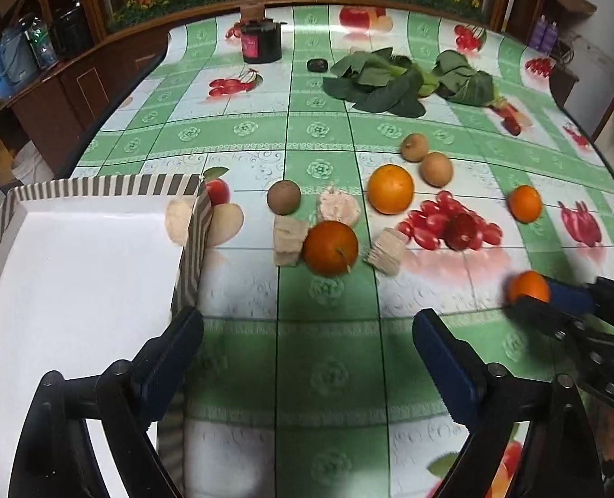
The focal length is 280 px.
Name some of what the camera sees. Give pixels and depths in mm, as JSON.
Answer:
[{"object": "striped box", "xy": [193, 242], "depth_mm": 145}]

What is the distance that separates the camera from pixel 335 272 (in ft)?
0.506

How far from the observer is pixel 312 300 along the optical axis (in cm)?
16.0

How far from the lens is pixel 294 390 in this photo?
0.133 metres

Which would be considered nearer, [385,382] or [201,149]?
[385,382]

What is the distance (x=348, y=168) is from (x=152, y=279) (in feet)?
0.544

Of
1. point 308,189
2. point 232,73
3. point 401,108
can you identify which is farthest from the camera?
point 232,73

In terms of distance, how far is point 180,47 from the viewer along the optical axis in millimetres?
365

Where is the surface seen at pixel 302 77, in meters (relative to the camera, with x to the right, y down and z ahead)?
(-0.006, -0.211, 0.297)

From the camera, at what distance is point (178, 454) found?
101 mm

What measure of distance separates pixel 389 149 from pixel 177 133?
0.206 m

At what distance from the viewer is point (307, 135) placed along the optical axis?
23.3cm

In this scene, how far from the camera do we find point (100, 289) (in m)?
0.150

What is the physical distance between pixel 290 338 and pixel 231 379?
41 millimetres

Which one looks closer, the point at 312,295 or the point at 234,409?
the point at 234,409

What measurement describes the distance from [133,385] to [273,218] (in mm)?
142

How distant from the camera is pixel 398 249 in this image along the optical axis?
0.497 ft

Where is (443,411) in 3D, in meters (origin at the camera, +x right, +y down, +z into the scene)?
(0.076, 0.092, 0.123)
